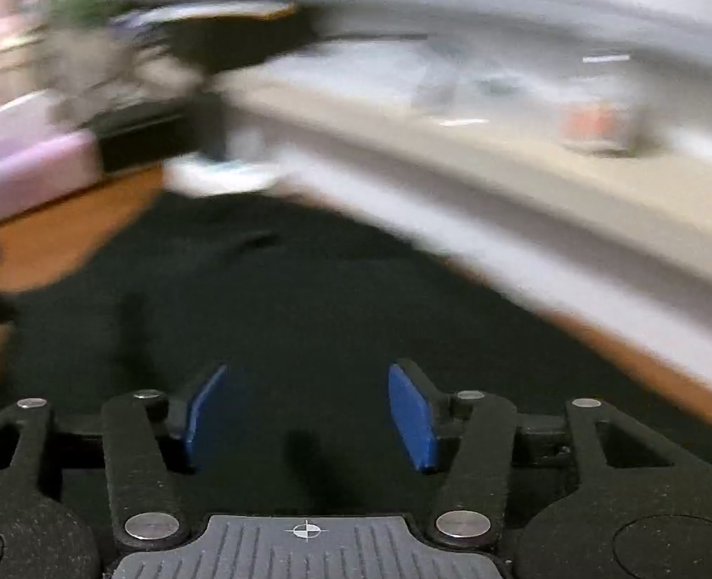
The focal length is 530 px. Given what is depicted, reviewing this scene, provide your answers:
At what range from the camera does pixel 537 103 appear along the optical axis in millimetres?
352

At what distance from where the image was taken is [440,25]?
0.42 m

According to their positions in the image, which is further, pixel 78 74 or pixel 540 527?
pixel 78 74

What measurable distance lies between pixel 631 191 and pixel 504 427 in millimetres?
219

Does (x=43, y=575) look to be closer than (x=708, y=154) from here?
Yes

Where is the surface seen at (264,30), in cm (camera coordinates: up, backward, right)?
(24.7, -46.0, -8.5)

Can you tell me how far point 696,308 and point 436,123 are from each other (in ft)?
0.64

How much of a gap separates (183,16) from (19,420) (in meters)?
0.49

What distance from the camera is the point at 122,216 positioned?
1.430 ft

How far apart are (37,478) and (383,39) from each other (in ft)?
1.58

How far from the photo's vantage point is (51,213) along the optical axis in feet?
1.44

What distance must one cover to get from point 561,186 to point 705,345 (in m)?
0.12

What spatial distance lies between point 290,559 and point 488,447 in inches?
1.53

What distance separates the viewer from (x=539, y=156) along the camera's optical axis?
28.3 cm

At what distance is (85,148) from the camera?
46.9 centimetres

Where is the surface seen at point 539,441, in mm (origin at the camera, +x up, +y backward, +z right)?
(-27, -88, 33)

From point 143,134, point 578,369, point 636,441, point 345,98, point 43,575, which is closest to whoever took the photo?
point 43,575

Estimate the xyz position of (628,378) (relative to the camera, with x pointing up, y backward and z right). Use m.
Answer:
(-0.048, -0.248, 0.143)

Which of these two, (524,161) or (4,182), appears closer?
(524,161)

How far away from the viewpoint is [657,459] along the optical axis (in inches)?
2.89

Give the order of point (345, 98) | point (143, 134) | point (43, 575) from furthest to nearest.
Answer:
point (143, 134) → point (345, 98) → point (43, 575)

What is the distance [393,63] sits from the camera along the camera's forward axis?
414 millimetres

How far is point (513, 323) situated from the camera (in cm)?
28.8
